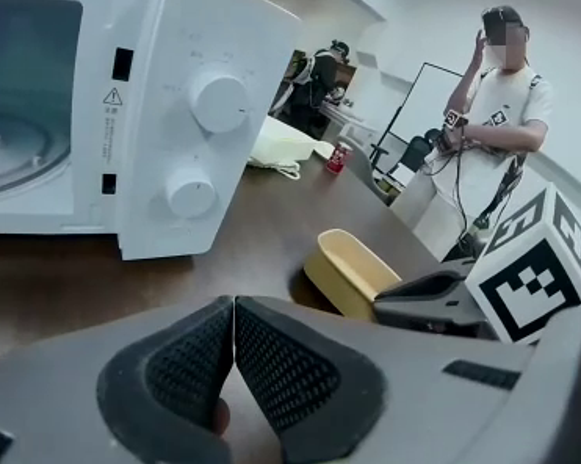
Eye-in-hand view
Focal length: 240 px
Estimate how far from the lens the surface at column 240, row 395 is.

Approximately 18.6 centimeters.

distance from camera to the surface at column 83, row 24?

Approximately 7.0 centimeters.

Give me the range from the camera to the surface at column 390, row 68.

Approximately 256.7 centimeters.

